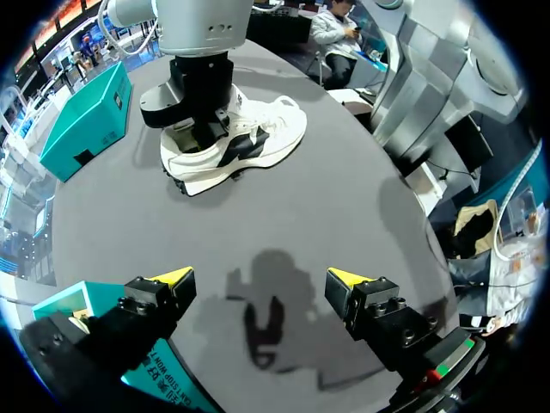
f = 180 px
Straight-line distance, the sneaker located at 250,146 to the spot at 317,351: 36.3 centimeters.
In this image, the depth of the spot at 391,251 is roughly 29.5 centimeters.
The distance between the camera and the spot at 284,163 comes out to 35.2 centimeters.
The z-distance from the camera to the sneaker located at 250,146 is 28.7 centimeters.
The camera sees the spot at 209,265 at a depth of 27.0 centimeters.
